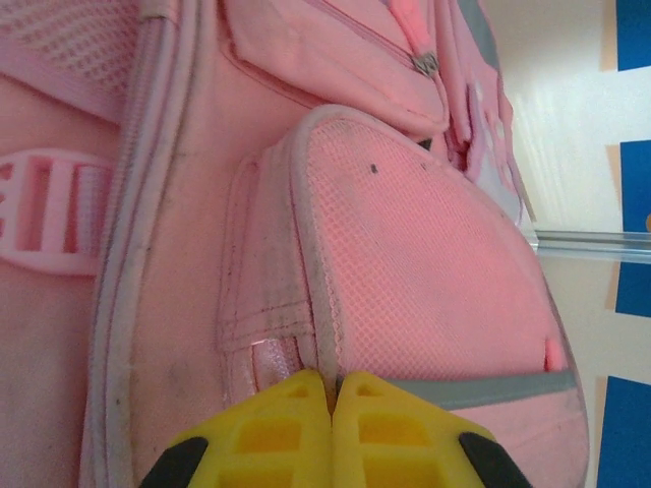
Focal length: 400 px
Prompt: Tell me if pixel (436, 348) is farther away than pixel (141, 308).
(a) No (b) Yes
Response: (b) Yes

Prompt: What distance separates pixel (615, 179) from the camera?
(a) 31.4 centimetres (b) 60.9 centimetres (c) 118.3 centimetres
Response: (b) 60.9 centimetres

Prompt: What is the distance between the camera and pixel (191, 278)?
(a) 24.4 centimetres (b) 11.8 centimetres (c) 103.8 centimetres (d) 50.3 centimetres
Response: (b) 11.8 centimetres

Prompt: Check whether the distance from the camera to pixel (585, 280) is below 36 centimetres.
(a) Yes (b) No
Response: (b) No

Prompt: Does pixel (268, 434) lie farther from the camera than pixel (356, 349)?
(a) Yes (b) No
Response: (b) No

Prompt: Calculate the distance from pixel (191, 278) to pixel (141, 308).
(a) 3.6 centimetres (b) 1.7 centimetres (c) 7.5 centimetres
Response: (b) 1.7 centimetres

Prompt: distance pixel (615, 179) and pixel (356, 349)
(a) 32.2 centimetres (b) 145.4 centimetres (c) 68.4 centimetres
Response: (c) 68.4 centimetres

